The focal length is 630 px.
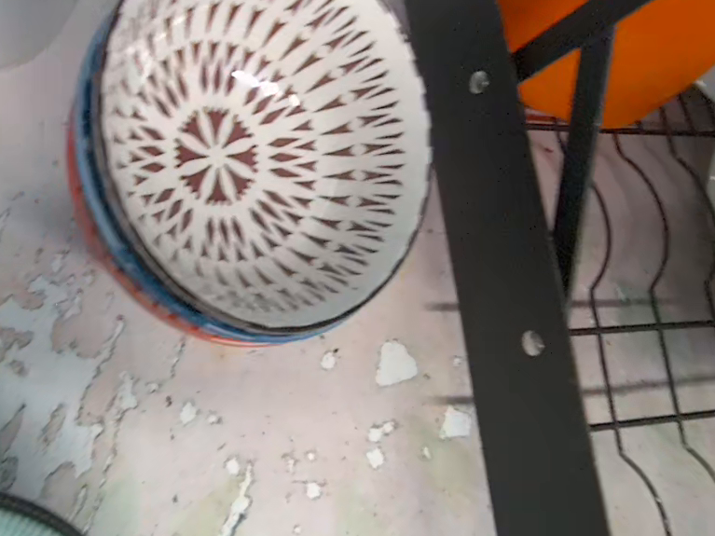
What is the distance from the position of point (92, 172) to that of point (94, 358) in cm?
9.0

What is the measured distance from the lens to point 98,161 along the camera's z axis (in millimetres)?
152

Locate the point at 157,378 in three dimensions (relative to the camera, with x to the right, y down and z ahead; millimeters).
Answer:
(-78, 41, 233)

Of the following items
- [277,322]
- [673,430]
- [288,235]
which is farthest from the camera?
[673,430]

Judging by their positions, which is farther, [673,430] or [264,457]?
[673,430]

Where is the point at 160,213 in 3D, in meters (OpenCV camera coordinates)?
(-0.065, -0.016, 0.197)

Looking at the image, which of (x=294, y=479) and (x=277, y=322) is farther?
(x=294, y=479)

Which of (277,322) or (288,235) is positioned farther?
(288,235)

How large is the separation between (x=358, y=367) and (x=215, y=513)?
0.08 m

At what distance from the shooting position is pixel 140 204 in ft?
0.61

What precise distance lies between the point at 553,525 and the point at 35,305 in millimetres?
194

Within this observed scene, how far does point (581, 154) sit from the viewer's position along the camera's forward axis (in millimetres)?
236

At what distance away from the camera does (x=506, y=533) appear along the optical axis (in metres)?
0.26

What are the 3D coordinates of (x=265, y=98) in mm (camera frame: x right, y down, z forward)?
(-35, -58, 228)

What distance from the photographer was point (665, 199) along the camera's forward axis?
390 millimetres

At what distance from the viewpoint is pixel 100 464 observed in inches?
8.53

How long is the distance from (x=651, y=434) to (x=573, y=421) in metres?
0.14

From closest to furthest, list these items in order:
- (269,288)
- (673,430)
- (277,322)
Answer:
(277,322), (269,288), (673,430)

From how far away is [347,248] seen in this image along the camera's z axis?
0.713 ft

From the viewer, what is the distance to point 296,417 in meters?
0.26

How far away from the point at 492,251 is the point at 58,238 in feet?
0.55

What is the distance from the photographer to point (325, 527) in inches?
10.13
